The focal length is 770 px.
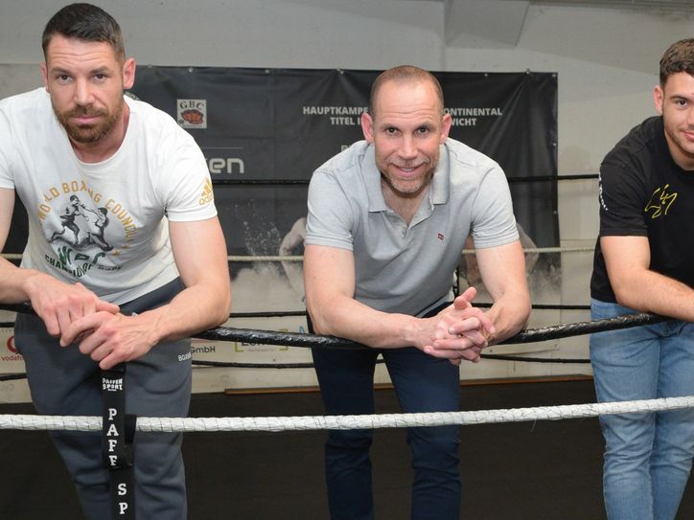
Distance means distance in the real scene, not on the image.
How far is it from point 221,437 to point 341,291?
242cm

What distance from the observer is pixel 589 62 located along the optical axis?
5.48 m

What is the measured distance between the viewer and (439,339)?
1621 millimetres

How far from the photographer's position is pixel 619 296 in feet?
6.40

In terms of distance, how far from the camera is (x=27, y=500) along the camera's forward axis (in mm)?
3217

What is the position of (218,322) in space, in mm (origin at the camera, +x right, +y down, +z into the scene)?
(-275, 133, 1670)

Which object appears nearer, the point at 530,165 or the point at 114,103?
the point at 114,103

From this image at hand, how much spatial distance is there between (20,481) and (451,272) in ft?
7.86

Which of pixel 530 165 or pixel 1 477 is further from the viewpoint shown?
pixel 530 165

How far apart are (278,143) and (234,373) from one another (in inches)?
62.2

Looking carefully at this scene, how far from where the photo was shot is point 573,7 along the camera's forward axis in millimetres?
5421

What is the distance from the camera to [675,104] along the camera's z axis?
1947 millimetres

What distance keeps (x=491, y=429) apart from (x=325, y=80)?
2.54 metres

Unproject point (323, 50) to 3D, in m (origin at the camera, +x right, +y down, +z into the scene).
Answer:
(-0.16, -1.42, 5.23)

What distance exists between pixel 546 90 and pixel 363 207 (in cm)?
388

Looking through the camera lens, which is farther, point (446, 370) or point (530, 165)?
point (530, 165)

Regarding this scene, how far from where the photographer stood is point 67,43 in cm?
169

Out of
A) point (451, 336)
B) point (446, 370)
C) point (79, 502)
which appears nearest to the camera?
point (451, 336)

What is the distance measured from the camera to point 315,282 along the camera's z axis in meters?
1.86

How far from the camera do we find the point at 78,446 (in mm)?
1853

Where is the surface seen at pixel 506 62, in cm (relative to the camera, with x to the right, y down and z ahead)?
(113, -139, 540)

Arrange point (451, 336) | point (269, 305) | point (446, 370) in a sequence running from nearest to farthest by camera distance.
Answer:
1. point (451, 336)
2. point (446, 370)
3. point (269, 305)

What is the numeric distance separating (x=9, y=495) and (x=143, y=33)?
9.88 feet
